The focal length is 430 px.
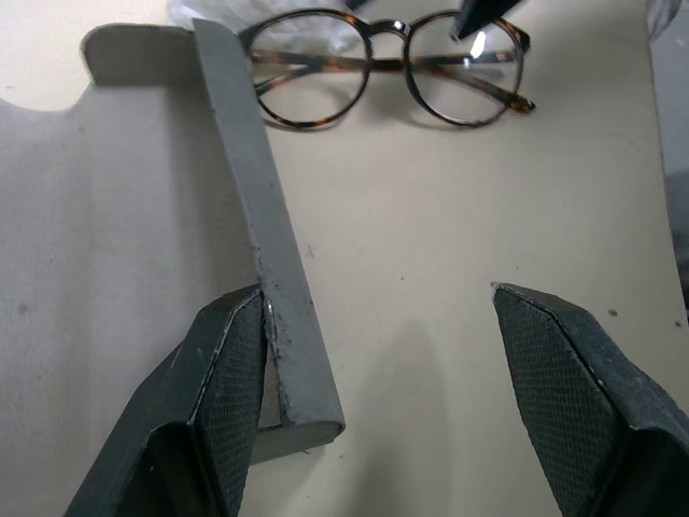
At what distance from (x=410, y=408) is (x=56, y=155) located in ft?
0.516

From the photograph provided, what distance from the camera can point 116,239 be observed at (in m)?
0.139

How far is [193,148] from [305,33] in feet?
0.253

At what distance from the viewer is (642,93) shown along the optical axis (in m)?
0.186

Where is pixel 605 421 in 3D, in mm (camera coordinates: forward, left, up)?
(61, -38, -23)

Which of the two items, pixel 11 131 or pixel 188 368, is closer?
pixel 188 368

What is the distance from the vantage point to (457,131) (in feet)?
0.566

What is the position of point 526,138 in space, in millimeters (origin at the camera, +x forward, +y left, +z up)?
(171, -73, 50)

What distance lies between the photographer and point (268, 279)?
98mm

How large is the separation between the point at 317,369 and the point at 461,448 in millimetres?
47

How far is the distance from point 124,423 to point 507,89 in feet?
0.622

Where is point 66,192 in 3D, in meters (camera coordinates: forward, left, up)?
(0.150, 0.099, 0.025)

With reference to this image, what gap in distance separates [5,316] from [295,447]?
3.74 inches

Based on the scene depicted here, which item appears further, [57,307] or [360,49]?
[360,49]

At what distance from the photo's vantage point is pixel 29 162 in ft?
0.518

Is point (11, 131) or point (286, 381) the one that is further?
point (11, 131)

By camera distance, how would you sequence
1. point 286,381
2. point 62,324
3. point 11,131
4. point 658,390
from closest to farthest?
point 658,390 < point 286,381 < point 62,324 < point 11,131

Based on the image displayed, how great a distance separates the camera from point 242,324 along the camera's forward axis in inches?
3.21

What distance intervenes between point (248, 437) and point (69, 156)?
0.139 meters

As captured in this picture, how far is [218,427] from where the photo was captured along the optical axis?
6.5cm

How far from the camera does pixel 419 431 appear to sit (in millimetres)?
113

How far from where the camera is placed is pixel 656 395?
61mm

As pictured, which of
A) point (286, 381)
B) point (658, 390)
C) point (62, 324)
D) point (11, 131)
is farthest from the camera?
point (11, 131)
